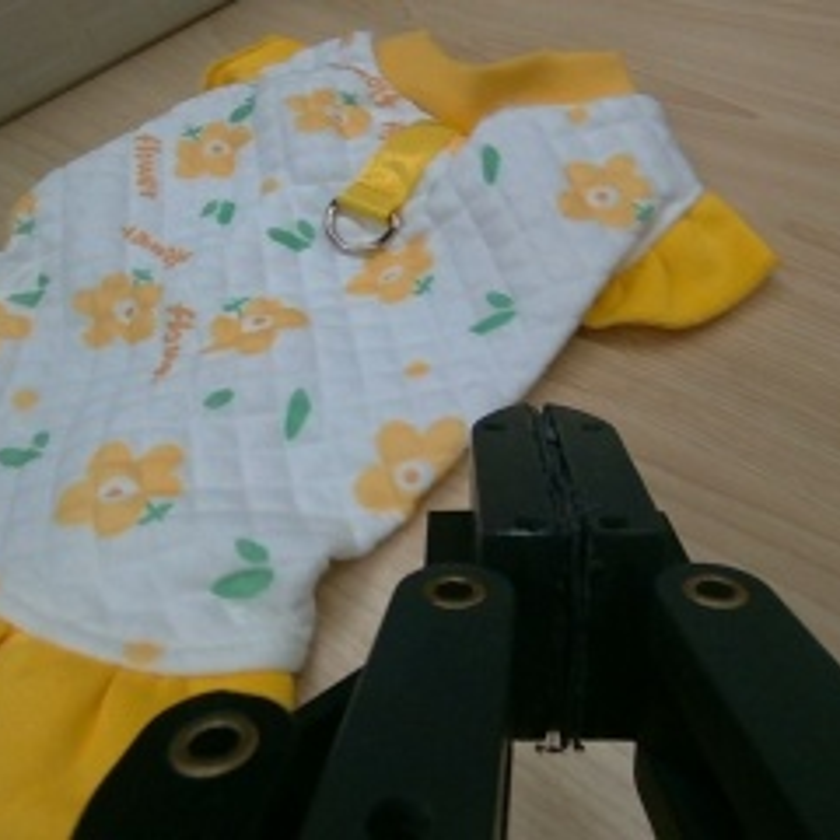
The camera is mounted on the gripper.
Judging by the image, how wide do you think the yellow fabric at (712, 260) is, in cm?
2.6 centimeters
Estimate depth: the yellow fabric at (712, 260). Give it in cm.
22.0 centimeters
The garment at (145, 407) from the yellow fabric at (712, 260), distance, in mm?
163 millimeters
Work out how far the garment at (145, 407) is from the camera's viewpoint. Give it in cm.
19.9 centimeters
